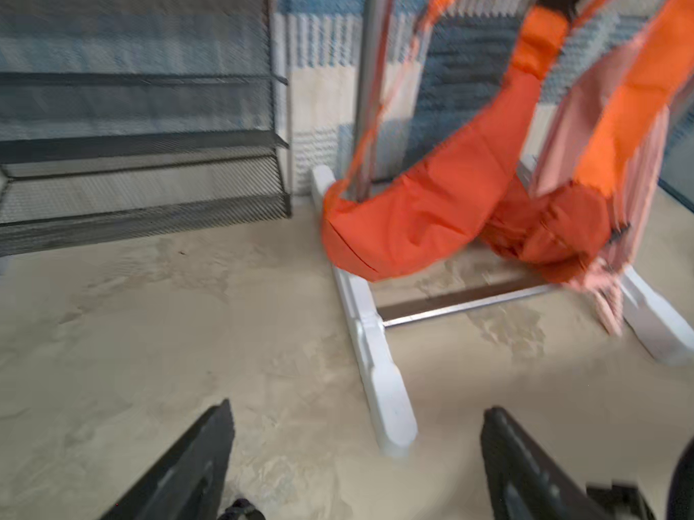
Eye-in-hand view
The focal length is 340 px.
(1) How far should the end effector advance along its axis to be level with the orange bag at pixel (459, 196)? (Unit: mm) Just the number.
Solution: 298
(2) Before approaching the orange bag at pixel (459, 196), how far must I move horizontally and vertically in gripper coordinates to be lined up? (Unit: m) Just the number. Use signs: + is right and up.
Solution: [0.112, -0.053]
